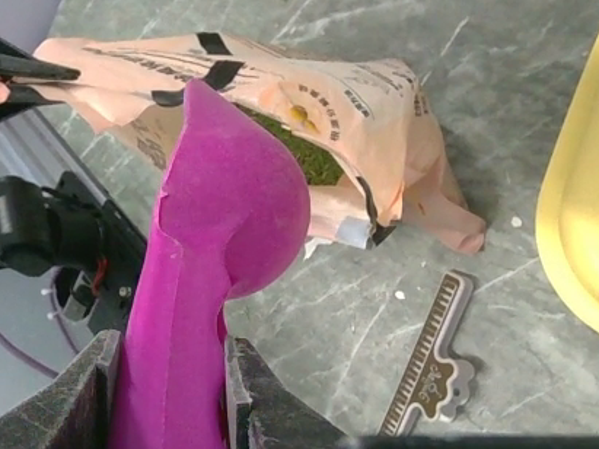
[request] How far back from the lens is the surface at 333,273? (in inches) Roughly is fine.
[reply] 20
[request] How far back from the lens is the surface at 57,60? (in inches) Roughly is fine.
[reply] 12
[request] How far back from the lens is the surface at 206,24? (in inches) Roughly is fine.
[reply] 25
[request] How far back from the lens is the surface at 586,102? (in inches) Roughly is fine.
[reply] 13
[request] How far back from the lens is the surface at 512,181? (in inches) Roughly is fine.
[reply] 18
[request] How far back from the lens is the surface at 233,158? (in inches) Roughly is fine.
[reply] 7
